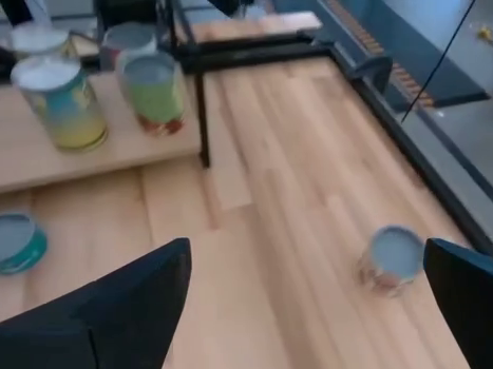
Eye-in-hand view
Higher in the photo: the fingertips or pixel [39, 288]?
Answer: The fingertips
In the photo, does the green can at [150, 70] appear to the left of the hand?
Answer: Yes
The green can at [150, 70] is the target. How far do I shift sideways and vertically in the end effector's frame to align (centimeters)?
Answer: Left by 16.8 centimeters, up by 4.9 centimeters
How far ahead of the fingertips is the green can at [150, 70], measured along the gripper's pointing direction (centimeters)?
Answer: Roughly 34.4 centimeters
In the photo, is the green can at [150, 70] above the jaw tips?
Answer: Yes
